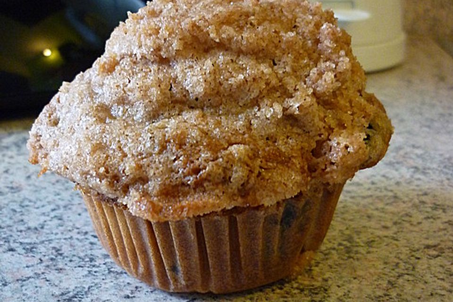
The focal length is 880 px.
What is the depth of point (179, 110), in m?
0.229
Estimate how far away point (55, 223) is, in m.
0.283
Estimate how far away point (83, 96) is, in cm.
24.1
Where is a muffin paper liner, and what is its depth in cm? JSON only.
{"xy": [216, 242], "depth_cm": 23.4}
